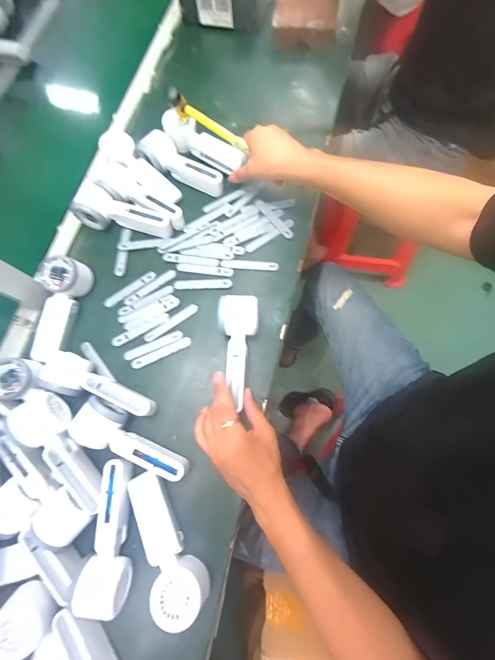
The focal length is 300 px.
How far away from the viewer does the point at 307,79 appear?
617mm

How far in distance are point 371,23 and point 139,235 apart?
1.301 meters

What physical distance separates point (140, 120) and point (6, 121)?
0.987 metres

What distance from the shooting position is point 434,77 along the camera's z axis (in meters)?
0.627

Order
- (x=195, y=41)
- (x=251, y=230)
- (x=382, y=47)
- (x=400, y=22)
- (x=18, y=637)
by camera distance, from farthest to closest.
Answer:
(x=382, y=47) → (x=400, y=22) → (x=195, y=41) → (x=251, y=230) → (x=18, y=637)

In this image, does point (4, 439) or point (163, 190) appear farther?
point (163, 190)

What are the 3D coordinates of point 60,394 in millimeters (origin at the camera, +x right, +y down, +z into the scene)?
(-257, 89, 415)

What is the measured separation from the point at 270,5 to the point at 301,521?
42.94 inches

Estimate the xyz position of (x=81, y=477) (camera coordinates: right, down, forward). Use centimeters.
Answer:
(-21.2, 18.9, 38.6)

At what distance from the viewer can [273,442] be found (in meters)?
0.393

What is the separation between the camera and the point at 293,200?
52.6 cm

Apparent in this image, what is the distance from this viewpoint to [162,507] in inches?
15.46

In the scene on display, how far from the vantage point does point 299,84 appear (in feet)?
1.981

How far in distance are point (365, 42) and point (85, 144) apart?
1.262m

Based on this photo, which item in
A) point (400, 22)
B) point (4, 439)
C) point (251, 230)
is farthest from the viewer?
point (400, 22)

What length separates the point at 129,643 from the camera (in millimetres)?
366

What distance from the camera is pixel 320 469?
0.560 m

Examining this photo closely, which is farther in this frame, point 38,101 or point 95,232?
point 38,101

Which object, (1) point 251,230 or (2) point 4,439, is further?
(1) point 251,230

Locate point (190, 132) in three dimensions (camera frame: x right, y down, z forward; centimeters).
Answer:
(-10.1, -35.5, 54.1)

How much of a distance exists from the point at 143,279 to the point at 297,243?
26.6 centimetres

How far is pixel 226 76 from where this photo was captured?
65.4 centimetres

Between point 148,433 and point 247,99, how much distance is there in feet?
2.157
